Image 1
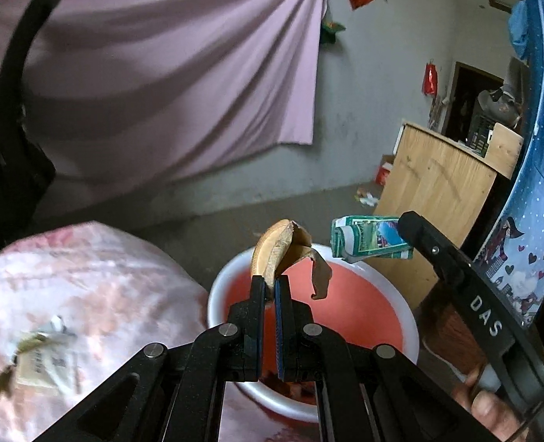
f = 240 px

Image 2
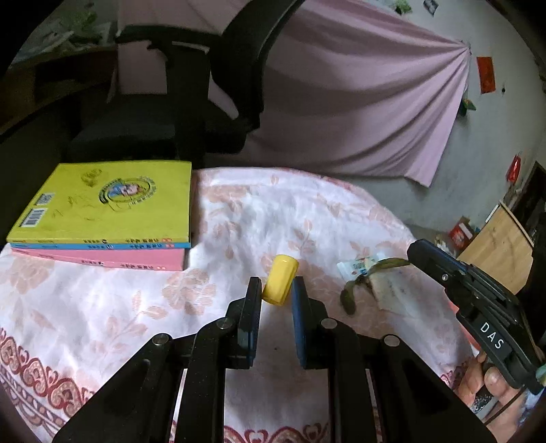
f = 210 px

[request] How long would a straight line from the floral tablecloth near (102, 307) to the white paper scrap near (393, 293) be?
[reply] About 0.246 metres, straight-line.
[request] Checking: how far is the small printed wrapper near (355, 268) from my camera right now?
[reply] 0.199 metres, roughly.
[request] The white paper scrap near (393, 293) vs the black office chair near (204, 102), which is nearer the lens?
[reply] The white paper scrap is nearer the lens.
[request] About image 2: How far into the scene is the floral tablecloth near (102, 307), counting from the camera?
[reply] Its depth is about 0.097 metres.
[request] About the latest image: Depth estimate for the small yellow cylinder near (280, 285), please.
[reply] It's 0.120 metres away.
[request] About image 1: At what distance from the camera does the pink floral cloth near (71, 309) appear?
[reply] I'd say 0.164 metres.
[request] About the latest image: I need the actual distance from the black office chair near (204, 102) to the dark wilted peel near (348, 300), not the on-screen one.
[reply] That's roughly 0.359 metres.
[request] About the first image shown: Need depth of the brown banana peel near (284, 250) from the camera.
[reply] 0.124 metres from the camera.
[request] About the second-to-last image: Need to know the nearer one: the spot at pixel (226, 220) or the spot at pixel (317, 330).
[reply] The spot at pixel (317, 330) sits closer.
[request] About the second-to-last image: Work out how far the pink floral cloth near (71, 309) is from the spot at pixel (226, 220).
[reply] Looks like 1.150 metres.
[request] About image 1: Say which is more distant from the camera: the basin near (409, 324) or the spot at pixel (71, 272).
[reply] It's the basin near (409, 324).
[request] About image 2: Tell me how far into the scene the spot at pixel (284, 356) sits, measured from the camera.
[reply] Its depth is about 0.115 metres.
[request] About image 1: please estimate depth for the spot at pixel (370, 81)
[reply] About 1.463 metres.
